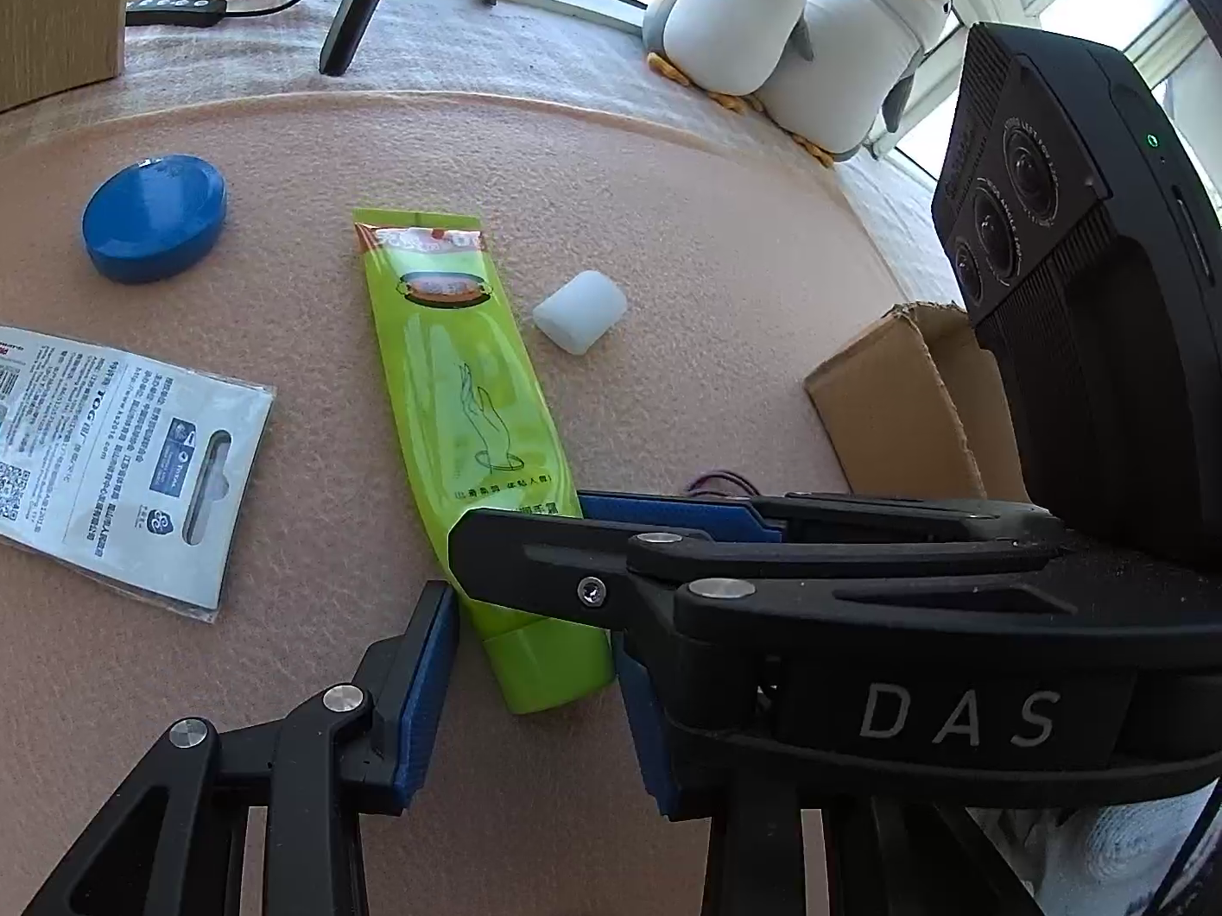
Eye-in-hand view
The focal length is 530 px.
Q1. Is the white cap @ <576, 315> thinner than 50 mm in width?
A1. Yes

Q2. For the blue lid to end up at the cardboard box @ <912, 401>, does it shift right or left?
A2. Right

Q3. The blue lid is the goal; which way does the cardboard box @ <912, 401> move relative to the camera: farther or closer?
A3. Closer

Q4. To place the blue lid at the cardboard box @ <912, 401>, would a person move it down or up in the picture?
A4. Down

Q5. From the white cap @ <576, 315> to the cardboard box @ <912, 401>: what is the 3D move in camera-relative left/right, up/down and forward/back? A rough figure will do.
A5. 140 mm right, 23 mm down and 8 mm forward

